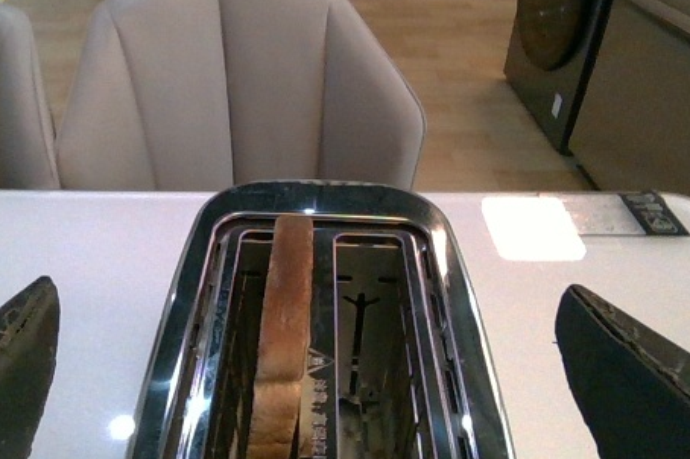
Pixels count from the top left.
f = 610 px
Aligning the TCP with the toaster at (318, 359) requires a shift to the right.
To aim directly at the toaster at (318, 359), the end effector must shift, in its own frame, down.
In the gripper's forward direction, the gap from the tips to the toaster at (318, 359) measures 11 cm.
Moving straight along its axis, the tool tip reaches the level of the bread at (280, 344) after 10 cm.
